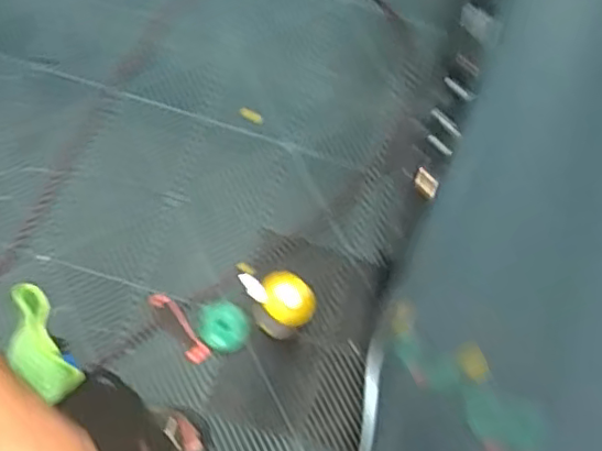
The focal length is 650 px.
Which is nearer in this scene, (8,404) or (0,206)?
(8,404)

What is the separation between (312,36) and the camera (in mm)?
1472

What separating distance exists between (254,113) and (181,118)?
16.2 cm

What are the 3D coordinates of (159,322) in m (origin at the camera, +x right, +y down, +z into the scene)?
(-0.281, 0.192, 1.292)

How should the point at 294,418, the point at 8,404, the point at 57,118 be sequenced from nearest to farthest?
the point at 8,404 → the point at 294,418 → the point at 57,118

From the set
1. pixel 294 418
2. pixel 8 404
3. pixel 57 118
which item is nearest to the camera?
pixel 8 404

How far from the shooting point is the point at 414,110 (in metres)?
1.40

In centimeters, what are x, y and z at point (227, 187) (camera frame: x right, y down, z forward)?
(-15.8, -8.1, 140.1)

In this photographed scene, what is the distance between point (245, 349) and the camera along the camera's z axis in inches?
50.76

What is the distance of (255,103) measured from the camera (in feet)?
4.77

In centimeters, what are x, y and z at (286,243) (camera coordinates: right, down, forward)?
(-3.0, 3.8, 136.9)

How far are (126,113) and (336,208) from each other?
0.50 m

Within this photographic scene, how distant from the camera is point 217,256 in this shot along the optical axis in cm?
135.2

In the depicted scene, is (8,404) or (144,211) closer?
(8,404)

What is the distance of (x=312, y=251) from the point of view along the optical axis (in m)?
1.37

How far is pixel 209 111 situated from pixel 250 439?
2.287ft

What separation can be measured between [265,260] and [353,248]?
18.5 centimetres

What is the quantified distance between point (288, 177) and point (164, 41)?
424 mm

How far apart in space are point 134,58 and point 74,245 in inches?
17.48

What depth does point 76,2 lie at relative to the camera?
1.51 meters

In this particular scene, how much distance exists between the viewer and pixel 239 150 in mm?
1424

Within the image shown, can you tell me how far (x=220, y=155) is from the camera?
141.9 centimetres

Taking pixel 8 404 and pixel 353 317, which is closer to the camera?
pixel 8 404
